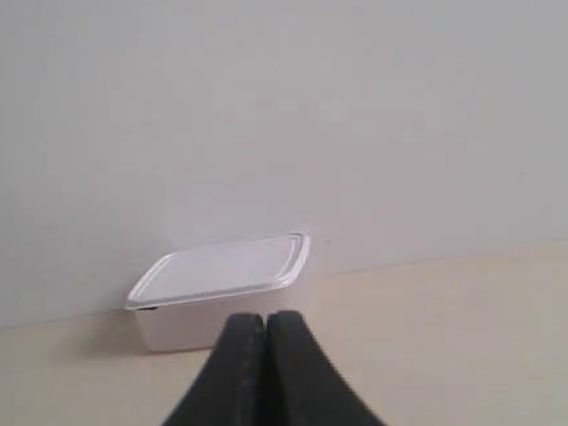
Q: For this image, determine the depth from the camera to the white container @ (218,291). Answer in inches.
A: 26.0
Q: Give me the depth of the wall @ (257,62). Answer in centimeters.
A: 69.9
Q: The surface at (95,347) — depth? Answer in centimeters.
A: 75.6
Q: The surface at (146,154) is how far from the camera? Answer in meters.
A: 0.761
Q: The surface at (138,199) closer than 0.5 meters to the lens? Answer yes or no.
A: No.
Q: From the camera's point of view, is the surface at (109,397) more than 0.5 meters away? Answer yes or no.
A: Yes.
